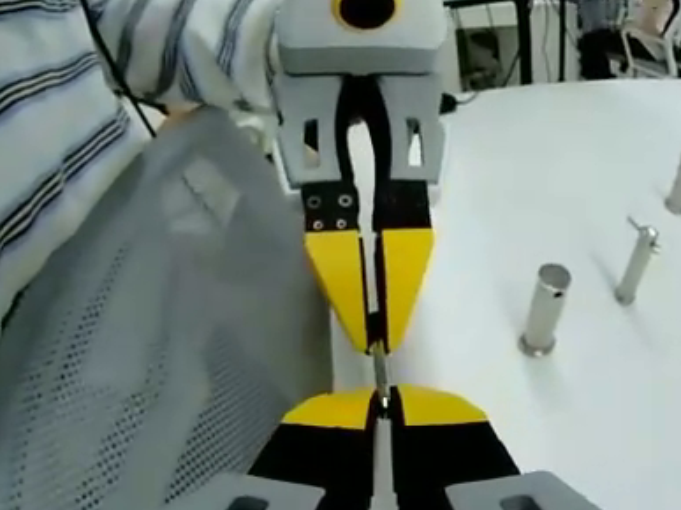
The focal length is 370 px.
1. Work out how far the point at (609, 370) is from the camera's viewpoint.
Roughly 182 mm
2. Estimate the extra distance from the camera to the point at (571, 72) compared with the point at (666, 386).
Roughly 1540 mm
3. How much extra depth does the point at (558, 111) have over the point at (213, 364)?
Roughly 233 mm
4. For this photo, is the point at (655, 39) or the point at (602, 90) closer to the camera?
The point at (602, 90)
